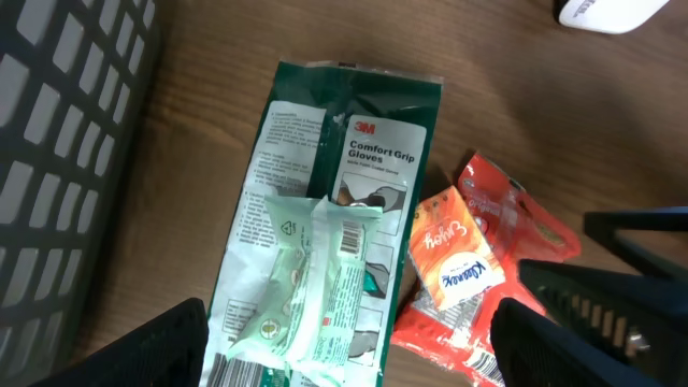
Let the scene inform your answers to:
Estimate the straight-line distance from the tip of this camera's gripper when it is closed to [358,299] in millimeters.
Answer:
149

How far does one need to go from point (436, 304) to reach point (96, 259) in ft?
0.812

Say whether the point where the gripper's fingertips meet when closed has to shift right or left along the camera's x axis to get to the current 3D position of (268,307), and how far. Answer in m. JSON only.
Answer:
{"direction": "left", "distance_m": 0.051}

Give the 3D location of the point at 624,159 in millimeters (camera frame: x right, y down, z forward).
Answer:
(268, -34, 334)

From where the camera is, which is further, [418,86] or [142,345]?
[418,86]

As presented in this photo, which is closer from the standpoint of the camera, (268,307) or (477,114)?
(268,307)

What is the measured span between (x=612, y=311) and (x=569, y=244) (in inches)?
6.27

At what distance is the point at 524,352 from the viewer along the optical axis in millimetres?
80

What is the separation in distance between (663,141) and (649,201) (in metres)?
0.068

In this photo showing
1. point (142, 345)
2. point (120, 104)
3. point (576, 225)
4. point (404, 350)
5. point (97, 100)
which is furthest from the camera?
point (576, 225)

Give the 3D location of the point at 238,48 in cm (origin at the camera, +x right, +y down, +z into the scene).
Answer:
(-9.4, -12.6, 30.1)

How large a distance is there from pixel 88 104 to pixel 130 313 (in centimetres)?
14.8

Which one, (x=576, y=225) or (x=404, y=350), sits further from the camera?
(x=576, y=225)

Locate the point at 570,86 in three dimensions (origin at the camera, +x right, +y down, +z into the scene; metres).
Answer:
(0.221, -0.106, 0.341)

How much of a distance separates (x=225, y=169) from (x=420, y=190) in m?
0.156

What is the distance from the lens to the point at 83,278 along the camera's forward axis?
9.41 inches

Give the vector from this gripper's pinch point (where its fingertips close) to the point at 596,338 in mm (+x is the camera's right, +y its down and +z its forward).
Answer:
(109, 29, 54)

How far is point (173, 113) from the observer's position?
0.929 feet

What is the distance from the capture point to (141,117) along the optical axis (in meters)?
0.279

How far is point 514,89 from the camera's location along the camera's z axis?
1.087ft

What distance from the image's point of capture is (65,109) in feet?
0.586

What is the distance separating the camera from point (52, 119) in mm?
171

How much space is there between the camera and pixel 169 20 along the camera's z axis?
299 mm

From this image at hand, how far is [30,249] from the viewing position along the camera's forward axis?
17.6 centimetres

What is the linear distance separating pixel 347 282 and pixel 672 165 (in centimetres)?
34.9

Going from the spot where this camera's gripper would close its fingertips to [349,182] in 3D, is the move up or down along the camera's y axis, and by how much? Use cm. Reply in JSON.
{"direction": "up", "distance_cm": 4.3}

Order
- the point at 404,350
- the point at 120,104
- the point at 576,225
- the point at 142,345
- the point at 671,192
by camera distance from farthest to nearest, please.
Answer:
the point at 671,192 > the point at 576,225 > the point at 404,350 > the point at 120,104 > the point at 142,345
